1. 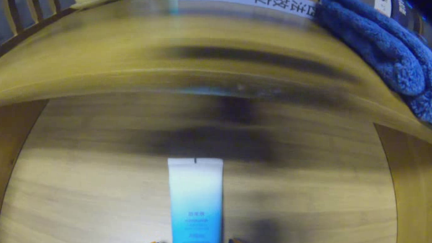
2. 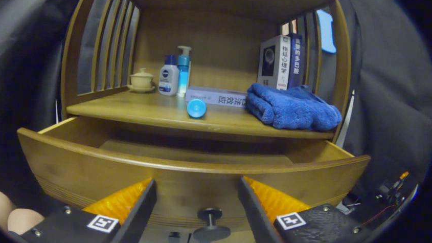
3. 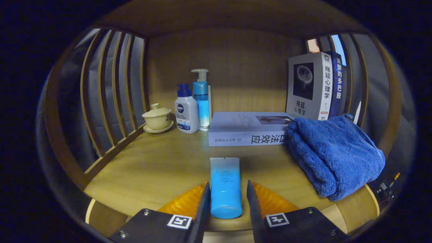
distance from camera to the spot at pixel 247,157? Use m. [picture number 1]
0.176
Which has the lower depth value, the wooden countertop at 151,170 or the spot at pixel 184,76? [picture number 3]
wooden countertop at 151,170
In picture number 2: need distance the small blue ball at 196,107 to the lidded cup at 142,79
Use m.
0.296
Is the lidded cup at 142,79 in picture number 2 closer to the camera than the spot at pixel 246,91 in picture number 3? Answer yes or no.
no
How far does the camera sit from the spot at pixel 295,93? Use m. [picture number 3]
0.324
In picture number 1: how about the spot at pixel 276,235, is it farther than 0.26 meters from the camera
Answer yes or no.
no
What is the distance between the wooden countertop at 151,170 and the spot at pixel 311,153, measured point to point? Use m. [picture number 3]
0.252
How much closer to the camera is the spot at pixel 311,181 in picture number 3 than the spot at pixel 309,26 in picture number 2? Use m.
0.228
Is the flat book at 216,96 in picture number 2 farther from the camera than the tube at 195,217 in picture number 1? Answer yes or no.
yes
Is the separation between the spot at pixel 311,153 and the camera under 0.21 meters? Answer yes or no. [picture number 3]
yes
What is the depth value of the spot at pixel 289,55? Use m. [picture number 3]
0.329
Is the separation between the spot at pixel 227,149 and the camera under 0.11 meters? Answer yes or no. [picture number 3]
no
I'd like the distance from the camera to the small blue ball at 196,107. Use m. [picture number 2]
0.261
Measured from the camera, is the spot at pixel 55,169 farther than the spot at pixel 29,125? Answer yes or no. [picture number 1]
no
